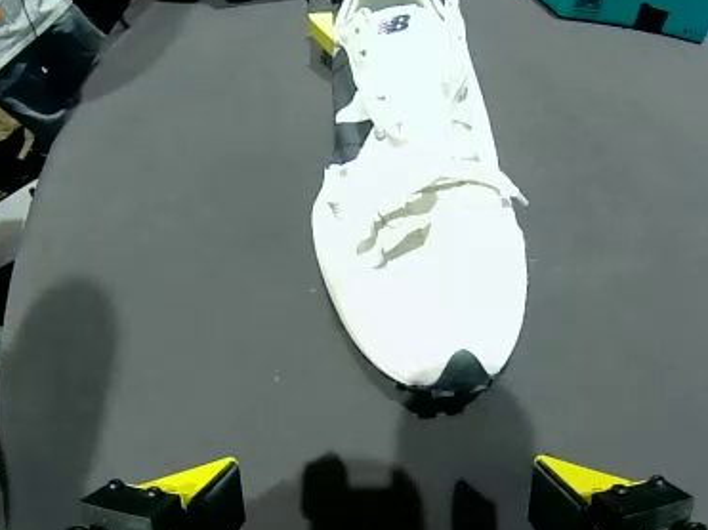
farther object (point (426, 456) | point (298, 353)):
Point (298, 353)
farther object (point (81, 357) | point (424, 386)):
Point (81, 357)
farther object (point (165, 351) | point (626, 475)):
Point (165, 351)
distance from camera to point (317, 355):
21.6 centimetres
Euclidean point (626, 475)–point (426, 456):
11.7 centimetres
